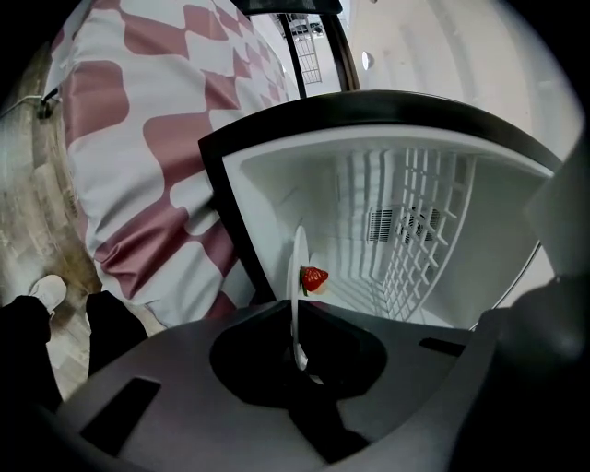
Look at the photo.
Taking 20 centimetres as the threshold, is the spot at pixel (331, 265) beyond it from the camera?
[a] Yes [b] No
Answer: a
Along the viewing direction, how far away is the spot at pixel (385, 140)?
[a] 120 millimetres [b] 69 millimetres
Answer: b
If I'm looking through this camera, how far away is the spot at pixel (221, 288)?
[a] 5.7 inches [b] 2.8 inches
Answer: a
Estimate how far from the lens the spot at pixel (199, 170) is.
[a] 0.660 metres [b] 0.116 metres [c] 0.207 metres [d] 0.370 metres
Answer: b
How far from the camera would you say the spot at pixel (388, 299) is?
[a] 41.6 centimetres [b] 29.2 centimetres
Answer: b
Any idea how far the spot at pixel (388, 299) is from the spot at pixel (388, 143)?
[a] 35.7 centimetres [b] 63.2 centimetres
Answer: a
